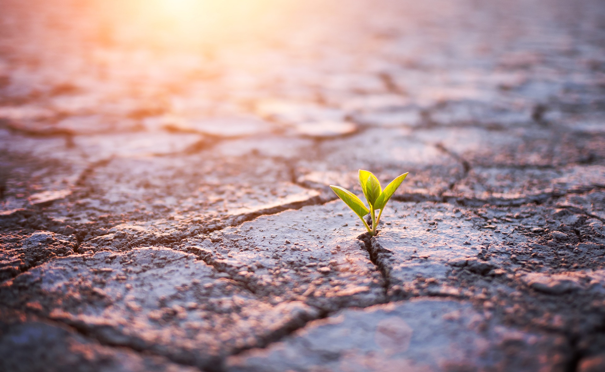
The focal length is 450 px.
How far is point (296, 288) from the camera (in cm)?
29.8
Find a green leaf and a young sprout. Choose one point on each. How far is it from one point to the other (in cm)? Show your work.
Green leaf: pixel (389, 192), depth ≈ 33.5 cm
Young sprout: pixel (370, 196), depth ≈ 33.7 cm
Offset across the image ≈ 1.4 cm
Depth offset = 33.7 - 33.5 = 0.2 cm
Total distance = sqrt(offset across the image^2 + depth offset^2) = sqrt(1.4^2 + 0.2^2) = 1.4 cm
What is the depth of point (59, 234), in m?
0.356
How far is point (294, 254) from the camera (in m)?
0.332
